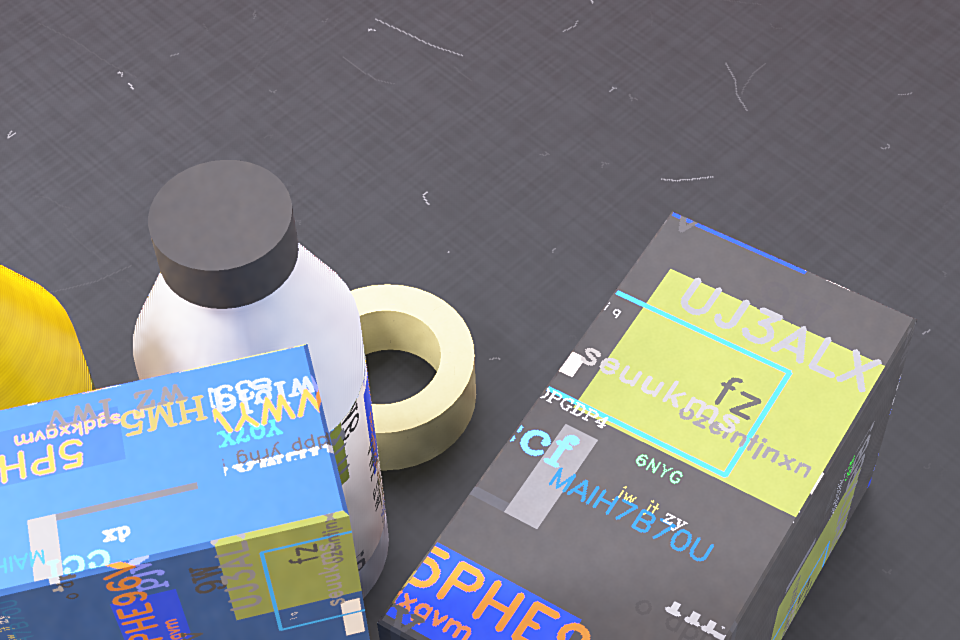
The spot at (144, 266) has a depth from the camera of 54.2 centimetres.
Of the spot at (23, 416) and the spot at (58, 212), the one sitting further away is the spot at (58, 212).
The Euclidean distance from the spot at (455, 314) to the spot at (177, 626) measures 20.8 centimetres.
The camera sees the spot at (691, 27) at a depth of 59.7 centimetres.
